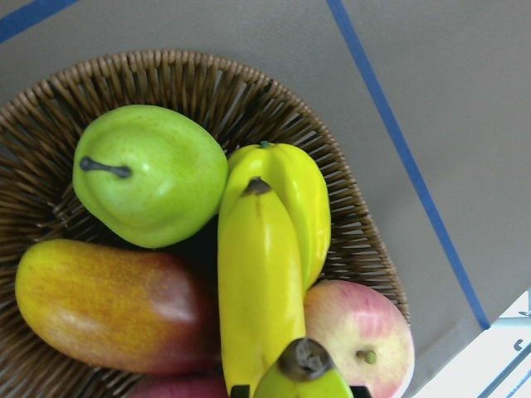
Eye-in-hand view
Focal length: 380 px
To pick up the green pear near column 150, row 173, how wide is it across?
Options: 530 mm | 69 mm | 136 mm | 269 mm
69 mm
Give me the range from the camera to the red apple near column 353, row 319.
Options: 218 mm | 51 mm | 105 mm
218 mm
